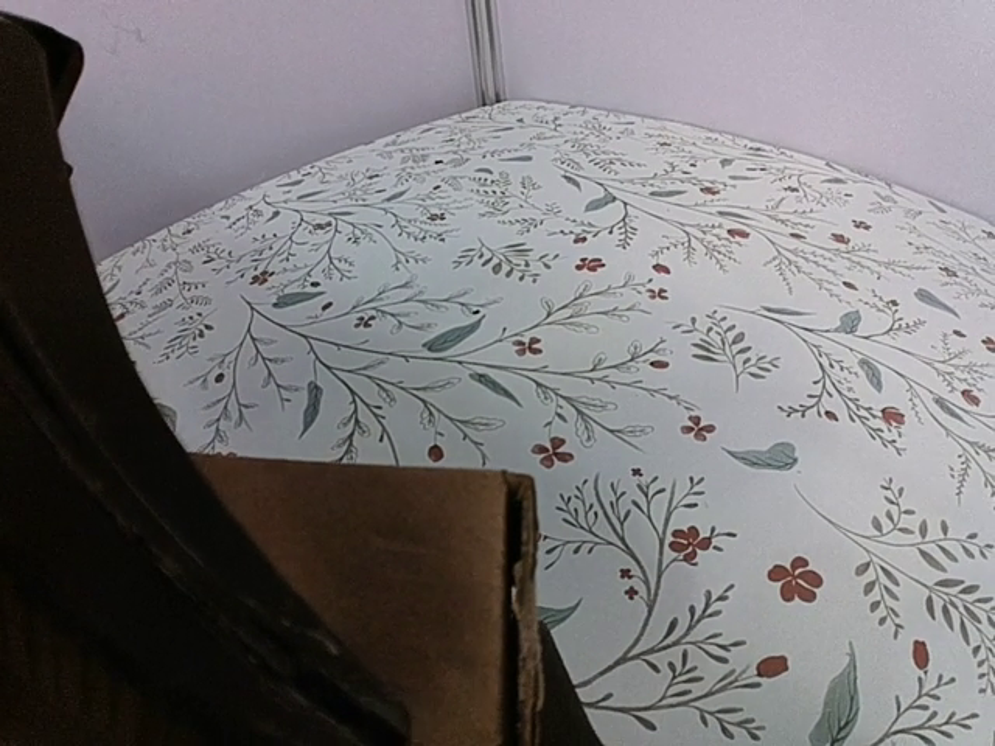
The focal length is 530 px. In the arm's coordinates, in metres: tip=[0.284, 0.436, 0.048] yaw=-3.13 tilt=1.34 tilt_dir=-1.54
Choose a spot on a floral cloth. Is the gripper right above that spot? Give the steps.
Floral cloth: pixel (726, 338)
Where the gripper would land: (505, 642)
Error right in the picture ≈ 0.099 m
Error up in the picture ≈ 0.143 m
Picture right, in the arm's axes = (cos(yaw), sin(yaw)) = (cos(-3.13), sin(-3.13)) = (-1.000, -0.012)
Picture up, in the arm's axes = (-sin(yaw), cos(yaw)) = (0.012, -1.000)
Move = error right * picture right + error up * picture up = 0.099 * (-1.000, -0.012) + 0.143 * (0.012, -1.000) = (-0.097, -0.144) m
New position = tip + move = (0.284, 0.436) + (-0.097, -0.144) = (0.187, 0.292) m
Length of the move = sqrt((-0.097)^2 + (-0.144)^2) = 0.174 m
Lined up (within 0.02 m)? 0.174 >= 0.02, so no
